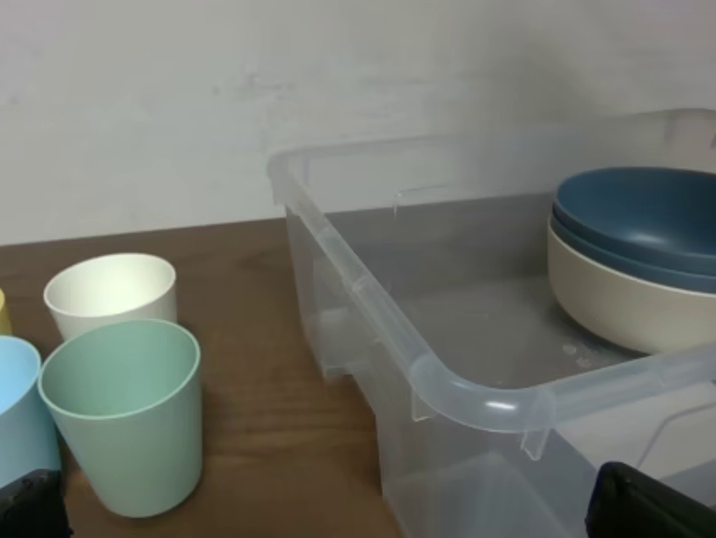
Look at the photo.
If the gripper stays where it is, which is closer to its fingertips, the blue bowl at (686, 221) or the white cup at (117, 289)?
The white cup
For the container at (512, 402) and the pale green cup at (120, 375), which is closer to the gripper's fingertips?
The container
